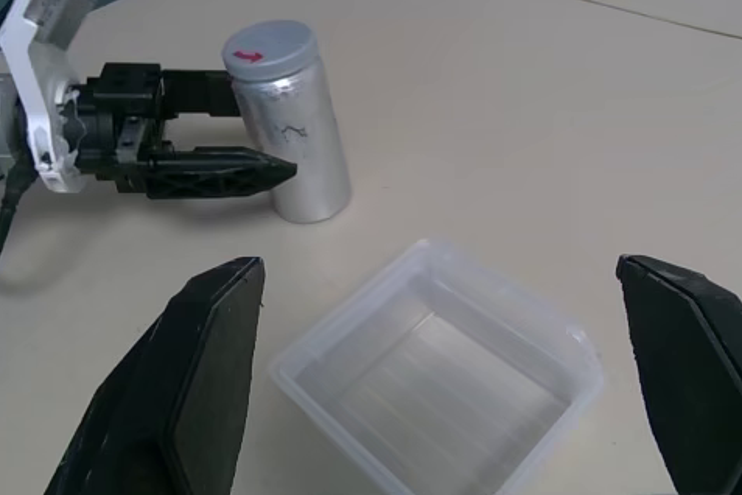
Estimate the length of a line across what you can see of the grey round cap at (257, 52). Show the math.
Actual size ≈ 5.0 cm
Endpoints: (225, 61), (315, 38)
Apparent size = √((315 − 225)² + (61 − 38)²) = 93 px
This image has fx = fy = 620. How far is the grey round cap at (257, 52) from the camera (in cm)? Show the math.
Depth = focal length × actual size / apparent size = 620 × 5.0 / 93 = 33.3 cm
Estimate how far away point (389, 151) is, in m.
0.434
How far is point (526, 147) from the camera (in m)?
0.417
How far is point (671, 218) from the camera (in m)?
0.352
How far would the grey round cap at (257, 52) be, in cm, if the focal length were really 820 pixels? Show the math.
Depth = focal length × actual size / apparent size = 820 × 5.0 / 93 = 44.1 cm
